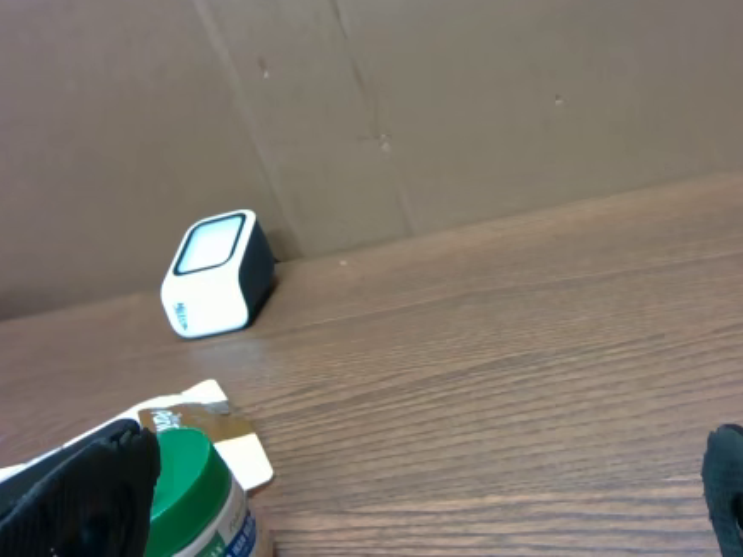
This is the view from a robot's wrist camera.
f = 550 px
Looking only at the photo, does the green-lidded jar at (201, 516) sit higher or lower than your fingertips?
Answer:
lower
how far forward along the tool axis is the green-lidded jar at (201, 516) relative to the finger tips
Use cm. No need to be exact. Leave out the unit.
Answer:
11
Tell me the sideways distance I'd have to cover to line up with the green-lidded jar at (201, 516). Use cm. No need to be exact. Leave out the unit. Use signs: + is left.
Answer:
11
